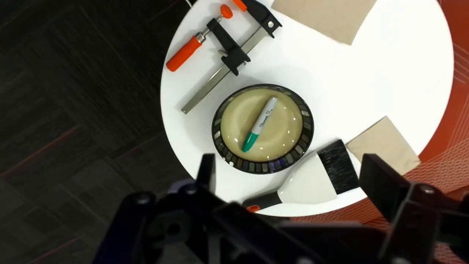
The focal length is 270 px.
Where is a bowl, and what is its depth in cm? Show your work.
Position in the image: (309, 128)
Endpoints: (212, 135), (313, 123)
Span in pixels = √((313 - 212)² + (135 - 123)²) = 102 px
Physical span ≈ 19.9 cm
Distance from the camera = focal length × physical span / span in pixels = 270 × 19.9 / 102 = 52.7 cm
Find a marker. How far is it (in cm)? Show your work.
Position in the image: (260, 123)
Endpoints: (243, 152), (275, 97)
Span in pixels = √((275 - 243)² + (152 - 97)²) = 64 px
Physical span ≈ 12.8 cm
Distance from the camera = focal length × physical span / span in pixels = 270 × 12.8 / 64 = 54.0 cm
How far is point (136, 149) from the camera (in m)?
1.43
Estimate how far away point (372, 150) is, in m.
0.62
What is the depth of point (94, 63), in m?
1.21
